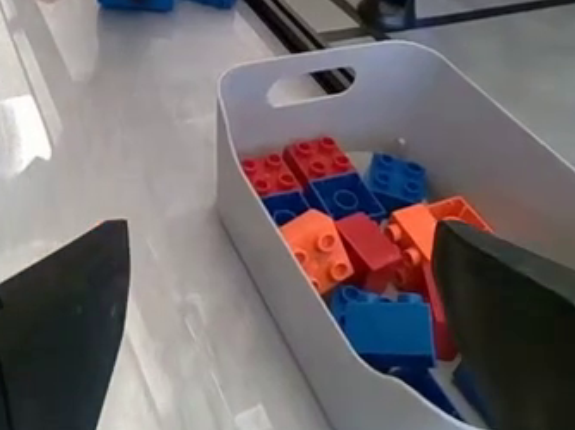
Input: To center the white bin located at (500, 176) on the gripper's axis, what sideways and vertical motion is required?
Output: Go 13.3 centimeters right and 5.5 centimeters down.
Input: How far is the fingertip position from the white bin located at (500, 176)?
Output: I'd put it at 22.2 centimeters.
